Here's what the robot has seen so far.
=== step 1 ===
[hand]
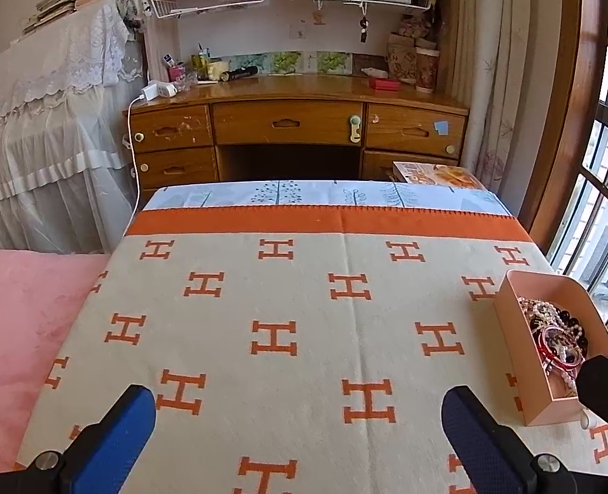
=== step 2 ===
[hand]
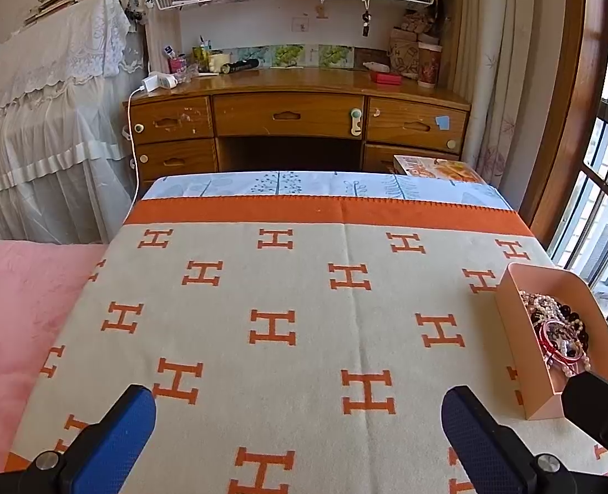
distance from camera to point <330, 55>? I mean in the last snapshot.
54.3 inches.
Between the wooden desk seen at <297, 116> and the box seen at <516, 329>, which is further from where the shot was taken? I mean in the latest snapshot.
The wooden desk.
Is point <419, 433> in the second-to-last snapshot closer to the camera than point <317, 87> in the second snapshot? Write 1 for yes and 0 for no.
1
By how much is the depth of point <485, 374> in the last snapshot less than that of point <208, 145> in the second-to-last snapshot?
33.0 inches.
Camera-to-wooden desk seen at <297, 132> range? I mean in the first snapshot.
42.6 inches.
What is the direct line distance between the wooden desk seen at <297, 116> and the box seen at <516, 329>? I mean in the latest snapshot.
36.9 inches.
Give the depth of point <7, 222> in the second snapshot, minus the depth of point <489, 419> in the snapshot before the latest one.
43.5 inches.
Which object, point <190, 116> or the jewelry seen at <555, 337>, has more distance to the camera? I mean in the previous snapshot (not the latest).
Point <190, 116>.
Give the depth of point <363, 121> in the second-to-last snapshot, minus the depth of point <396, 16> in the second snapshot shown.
-6.9 inches.
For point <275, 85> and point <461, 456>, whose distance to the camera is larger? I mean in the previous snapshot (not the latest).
Point <275, 85>.
